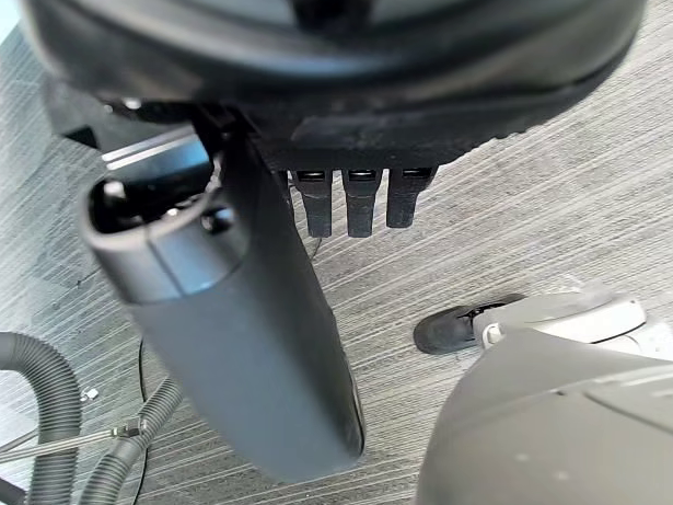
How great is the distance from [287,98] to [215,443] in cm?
85.0

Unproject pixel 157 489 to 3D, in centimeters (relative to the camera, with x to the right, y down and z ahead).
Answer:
(-42.9, 56.6, 77.5)

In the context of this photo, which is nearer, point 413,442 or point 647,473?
point 647,473

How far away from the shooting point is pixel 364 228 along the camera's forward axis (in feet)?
0.573

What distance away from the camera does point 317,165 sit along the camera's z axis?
9.3cm

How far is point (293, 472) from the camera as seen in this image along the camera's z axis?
7.6 cm

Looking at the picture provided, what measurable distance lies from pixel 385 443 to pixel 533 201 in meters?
0.490

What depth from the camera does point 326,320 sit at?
0.076 meters

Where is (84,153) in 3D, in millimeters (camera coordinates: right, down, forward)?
(-818, -319, 1083)

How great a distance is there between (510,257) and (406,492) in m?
0.443

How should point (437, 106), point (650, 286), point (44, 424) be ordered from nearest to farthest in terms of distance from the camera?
point (437, 106), point (44, 424), point (650, 286)

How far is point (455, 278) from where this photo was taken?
570 millimetres

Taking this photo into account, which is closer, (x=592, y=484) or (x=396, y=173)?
(x=592, y=484)

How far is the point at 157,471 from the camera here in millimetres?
779

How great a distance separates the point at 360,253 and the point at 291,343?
586 millimetres

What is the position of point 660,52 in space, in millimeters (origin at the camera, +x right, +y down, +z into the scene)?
(507, -314, 506)

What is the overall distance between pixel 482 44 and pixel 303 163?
0.054 meters

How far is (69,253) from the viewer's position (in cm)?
103.3

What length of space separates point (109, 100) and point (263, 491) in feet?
2.679

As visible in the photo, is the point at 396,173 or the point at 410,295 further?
the point at 410,295

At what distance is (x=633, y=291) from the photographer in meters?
0.481

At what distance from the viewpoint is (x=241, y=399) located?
6.2cm

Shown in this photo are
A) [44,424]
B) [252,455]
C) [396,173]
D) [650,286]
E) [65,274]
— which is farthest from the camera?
[65,274]
